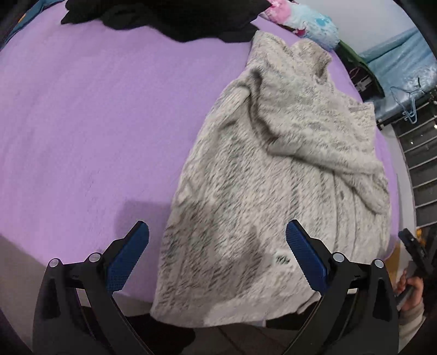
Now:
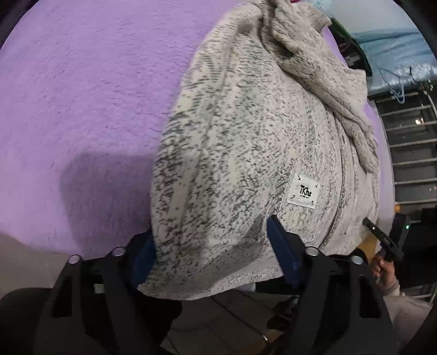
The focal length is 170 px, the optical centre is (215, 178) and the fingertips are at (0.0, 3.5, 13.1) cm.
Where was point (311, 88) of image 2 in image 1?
[302, 159]
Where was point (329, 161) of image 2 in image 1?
[315, 228]
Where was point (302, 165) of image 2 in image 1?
[279, 241]
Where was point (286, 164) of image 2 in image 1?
[261, 243]
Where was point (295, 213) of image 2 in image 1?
[273, 276]
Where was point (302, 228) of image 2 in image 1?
[281, 286]
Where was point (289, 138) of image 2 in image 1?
[265, 223]
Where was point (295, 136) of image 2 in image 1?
[272, 219]
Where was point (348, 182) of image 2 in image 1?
[344, 237]
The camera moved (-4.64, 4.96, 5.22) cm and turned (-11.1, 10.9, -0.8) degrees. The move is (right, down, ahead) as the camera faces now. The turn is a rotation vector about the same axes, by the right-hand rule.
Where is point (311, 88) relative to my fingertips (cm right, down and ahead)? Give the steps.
Same point in image 1: (302, 159)
Lens distortion: too large to triangulate
Depth ≈ 17.3 cm
Right of the camera ≈ 12.6 cm
Down from the camera ≈ -11.8 cm
Offset = (right, down, depth) - fingertips = (12.6, -11.8, 17.3) - (0.0, 3.5, 13.1) = (12.6, -15.3, 4.2) cm
Between the fingers? no
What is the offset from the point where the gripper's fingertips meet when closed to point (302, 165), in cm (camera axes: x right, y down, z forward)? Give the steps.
Same point in image 1: (279, 241)
Lens distortion: large, but it has little effect on this depth
Corrected for the turn = (279, 241) rotated by (11.1, -10.9, 0.8) degrees = (241, 204)
Parallax in x = 241 - 302 = -61 px
Pixels from centre = 241 - 215 = 26 px
Depth = (focal length · move right - pixels from centre · move ahead) / parallax = (170 · (-4.64) - 26 · 5.22) / (-61) = (-788.8 - 135.72) / (-61) = -924.52 / (-61) = 15.2 cm
Right of the camera ≈ 8.6 cm
Down from the camera ≈ -1.3 cm
Offset = (right, down, depth) - fingertips = (8.6, -1.3, 15.2) - (0.0, 3.5, 13.1) = (8.6, -4.8, 2.1) cm
Between the fingers? no
